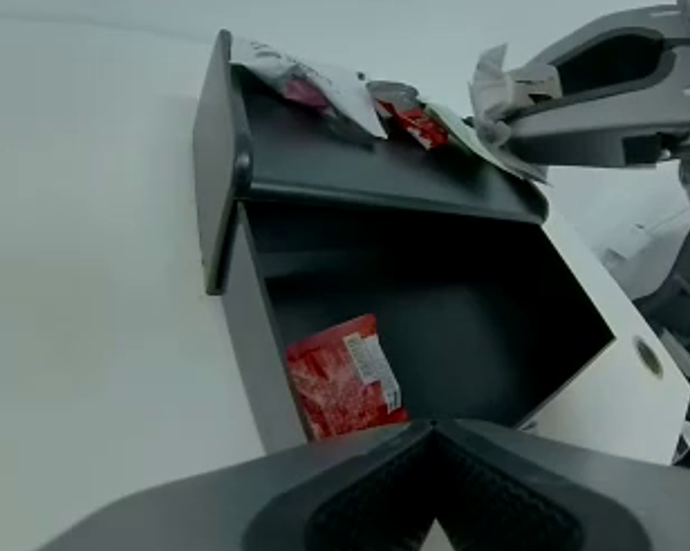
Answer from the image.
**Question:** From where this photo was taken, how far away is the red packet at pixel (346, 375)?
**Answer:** About 16.0 centimeters.

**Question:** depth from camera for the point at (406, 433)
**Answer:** About 9.7 centimeters.

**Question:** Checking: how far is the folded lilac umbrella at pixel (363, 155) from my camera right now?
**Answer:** No folded lilac umbrella in view.

